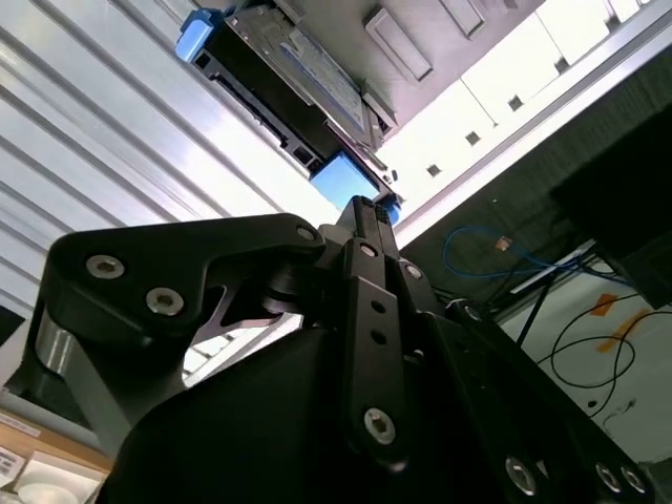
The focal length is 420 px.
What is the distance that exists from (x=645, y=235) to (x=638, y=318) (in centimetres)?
56.3

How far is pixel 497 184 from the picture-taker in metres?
1.218

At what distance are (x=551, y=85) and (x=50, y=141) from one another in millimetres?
401

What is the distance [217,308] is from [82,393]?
0.035m

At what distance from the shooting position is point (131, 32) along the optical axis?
11.65 inches

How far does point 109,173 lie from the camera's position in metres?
0.355

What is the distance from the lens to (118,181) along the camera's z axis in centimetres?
35.8

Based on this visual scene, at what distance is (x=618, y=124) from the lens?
1.114 metres

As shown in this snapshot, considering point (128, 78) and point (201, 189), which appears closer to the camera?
point (128, 78)

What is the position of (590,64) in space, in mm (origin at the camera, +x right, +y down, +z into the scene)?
(188, -137, 303)

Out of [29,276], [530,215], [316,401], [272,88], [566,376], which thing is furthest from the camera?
[566,376]

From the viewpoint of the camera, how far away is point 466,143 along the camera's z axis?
13.28 inches

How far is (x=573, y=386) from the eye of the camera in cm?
152.5

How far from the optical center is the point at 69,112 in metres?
0.327

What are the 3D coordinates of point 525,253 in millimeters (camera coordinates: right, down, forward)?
(618, 13, 1343)

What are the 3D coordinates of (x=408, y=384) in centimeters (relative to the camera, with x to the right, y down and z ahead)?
(1.5, 2.7, 8.2)

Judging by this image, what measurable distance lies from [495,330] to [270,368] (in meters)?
0.067

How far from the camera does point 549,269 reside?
3.595 ft

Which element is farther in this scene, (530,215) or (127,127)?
(530,215)

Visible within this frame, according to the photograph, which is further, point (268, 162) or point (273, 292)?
point (268, 162)

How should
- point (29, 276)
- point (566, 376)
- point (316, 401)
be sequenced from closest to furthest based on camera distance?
point (316, 401)
point (29, 276)
point (566, 376)

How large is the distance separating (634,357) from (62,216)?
1.711 metres

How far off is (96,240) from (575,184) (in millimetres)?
1366
